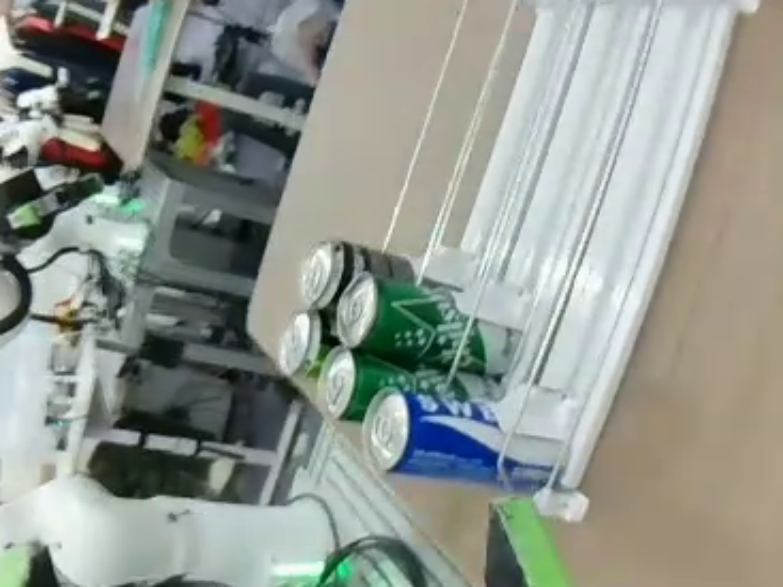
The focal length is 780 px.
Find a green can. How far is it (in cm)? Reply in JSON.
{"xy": [400, 321], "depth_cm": 51.9}
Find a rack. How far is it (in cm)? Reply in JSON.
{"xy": [555, 261], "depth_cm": 55.7}
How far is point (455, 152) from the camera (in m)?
0.718
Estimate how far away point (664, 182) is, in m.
0.474
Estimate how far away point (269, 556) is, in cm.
100.7
